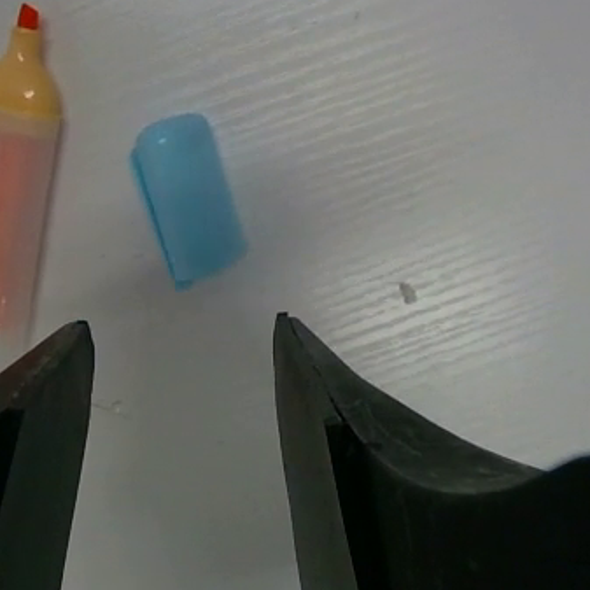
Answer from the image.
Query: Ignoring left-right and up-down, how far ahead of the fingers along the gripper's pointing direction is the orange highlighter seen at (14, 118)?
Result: 5.8 centimetres
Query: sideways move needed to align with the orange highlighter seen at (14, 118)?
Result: left: 4.4 centimetres
